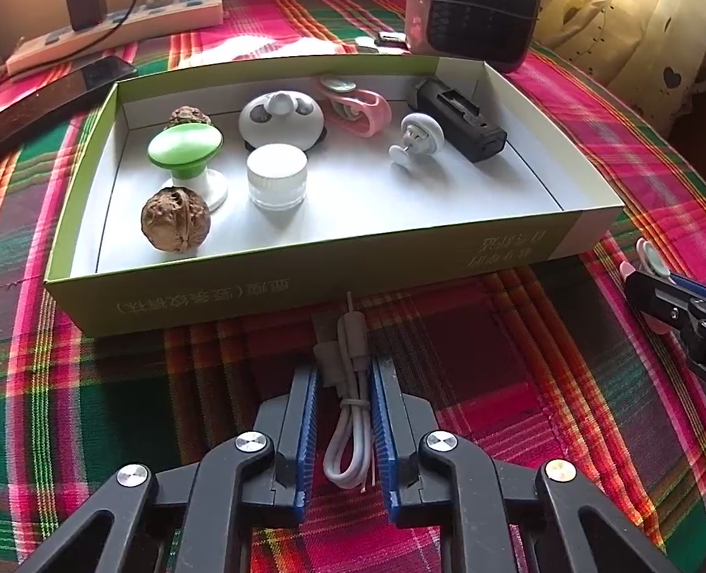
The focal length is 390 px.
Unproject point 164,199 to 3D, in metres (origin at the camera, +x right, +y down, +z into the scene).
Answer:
(-0.071, -0.032, 0.132)

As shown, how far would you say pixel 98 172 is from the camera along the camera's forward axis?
146mm

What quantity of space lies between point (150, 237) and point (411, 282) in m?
0.102

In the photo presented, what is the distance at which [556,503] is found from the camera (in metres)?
0.058

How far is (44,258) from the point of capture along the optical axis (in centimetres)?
14.1

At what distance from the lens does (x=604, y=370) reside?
0.143 meters

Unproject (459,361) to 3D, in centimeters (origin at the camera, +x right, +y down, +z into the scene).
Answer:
(4.0, 2.8, 14.0)

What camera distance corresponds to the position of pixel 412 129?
7.45 inches

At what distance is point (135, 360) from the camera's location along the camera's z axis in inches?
4.85

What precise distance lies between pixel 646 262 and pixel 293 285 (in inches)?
6.82

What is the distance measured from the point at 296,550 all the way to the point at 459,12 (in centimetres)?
35.1

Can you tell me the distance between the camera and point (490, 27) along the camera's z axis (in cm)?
25.7

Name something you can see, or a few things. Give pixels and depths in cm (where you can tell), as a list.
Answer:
- green cardboard box [279, 280]: 12.4 cm
- white suction hook [416, 138]: 19.0 cm
- plaid tablecloth [26, 406]: 10.4 cm
- coiled white cable [347, 406]
- small fan heater [472, 4]: 24.0 cm
- white-lidded jar [277, 173]: 15.6 cm

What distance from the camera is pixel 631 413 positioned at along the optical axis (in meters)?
0.131

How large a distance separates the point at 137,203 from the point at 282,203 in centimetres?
7.2

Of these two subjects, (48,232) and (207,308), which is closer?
(207,308)

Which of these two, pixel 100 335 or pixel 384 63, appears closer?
pixel 100 335

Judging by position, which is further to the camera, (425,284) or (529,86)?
(529,86)
